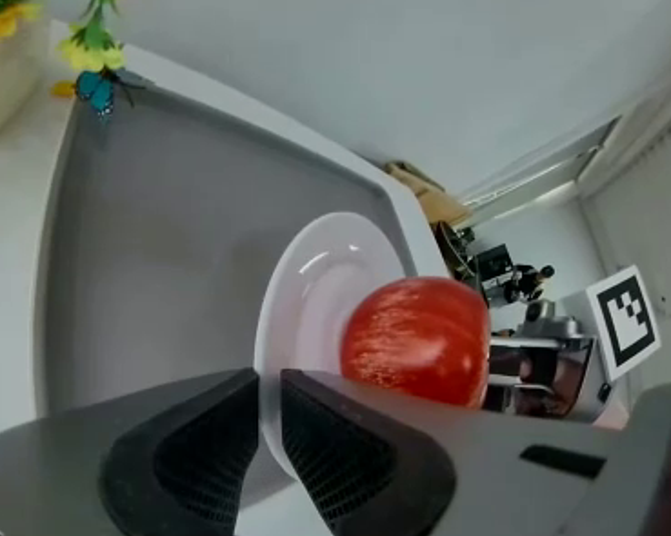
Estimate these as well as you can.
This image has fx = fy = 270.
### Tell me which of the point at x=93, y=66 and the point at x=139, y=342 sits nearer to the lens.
The point at x=93, y=66

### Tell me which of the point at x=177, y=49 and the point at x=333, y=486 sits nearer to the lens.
The point at x=333, y=486

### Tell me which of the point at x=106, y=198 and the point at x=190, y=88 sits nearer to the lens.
The point at x=106, y=198

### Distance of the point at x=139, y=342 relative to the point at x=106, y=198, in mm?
82 mm

